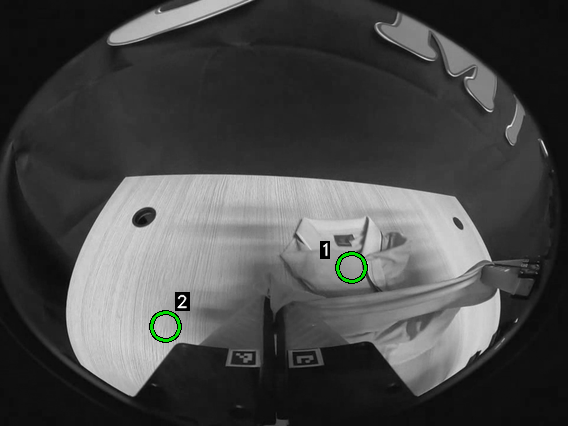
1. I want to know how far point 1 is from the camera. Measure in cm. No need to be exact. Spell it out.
twenty-nine centimetres
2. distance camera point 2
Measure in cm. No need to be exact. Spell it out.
nineteen centimetres
